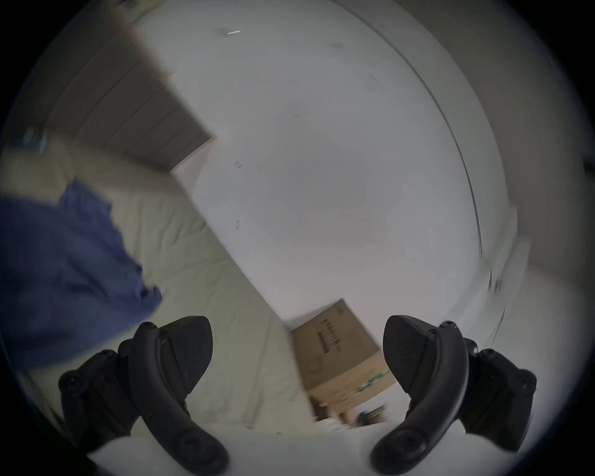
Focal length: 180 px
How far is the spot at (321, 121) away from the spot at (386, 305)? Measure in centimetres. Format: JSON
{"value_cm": 161.9}
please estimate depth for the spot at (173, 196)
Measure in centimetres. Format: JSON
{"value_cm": 75.1}
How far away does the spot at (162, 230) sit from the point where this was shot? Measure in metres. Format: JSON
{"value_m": 0.536}
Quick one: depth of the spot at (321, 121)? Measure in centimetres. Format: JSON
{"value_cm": 108.1}
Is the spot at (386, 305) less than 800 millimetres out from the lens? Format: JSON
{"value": false}
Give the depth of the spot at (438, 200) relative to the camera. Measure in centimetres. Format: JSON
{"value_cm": 134.6}
